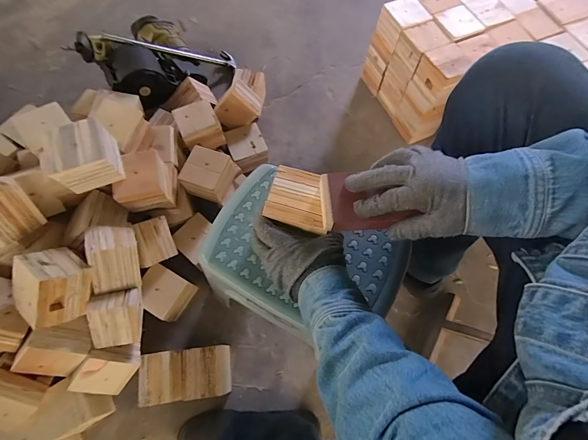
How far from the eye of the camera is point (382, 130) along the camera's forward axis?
0.994m

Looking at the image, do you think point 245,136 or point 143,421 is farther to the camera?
point 245,136

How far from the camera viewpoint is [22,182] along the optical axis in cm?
64.7

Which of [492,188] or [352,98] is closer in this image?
[492,188]

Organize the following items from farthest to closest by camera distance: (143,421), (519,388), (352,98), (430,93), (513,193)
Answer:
1. (352,98)
2. (430,93)
3. (143,421)
4. (513,193)
5. (519,388)

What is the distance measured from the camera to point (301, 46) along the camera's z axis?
113.7cm

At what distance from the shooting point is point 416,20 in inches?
32.27

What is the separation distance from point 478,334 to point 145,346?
0.728 meters

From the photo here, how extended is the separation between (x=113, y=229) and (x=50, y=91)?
73.1 centimetres

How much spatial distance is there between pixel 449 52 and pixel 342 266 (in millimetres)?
647

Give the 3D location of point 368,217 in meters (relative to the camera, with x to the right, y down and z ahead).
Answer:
(0.093, -0.003, 0.413)

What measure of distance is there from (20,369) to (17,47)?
1071mm

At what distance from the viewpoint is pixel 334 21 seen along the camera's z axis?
3.864 feet

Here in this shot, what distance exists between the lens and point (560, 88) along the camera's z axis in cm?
41.6

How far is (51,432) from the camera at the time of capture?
2.117 ft

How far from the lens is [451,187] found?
0.362 meters

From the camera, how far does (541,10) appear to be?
84.3 cm

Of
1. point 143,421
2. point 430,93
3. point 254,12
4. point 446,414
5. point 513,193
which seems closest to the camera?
point 446,414

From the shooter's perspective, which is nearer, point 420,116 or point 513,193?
point 513,193

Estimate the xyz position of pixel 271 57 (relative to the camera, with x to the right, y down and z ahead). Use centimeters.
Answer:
(-7.5, -53.6, 109.5)

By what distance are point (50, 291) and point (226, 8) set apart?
1.081m

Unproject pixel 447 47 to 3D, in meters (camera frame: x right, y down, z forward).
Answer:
(0.363, -0.409, 0.784)

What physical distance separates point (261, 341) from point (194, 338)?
6.26 inches
